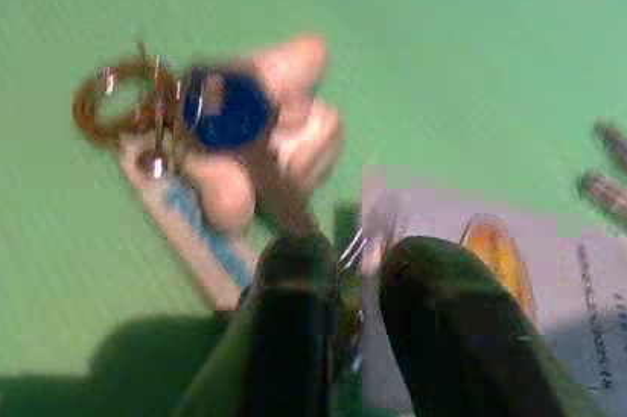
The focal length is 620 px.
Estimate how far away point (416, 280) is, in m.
0.088
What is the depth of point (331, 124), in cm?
14.5
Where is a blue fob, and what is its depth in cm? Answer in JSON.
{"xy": [225, 111], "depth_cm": 12.9}
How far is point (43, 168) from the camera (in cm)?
14.2
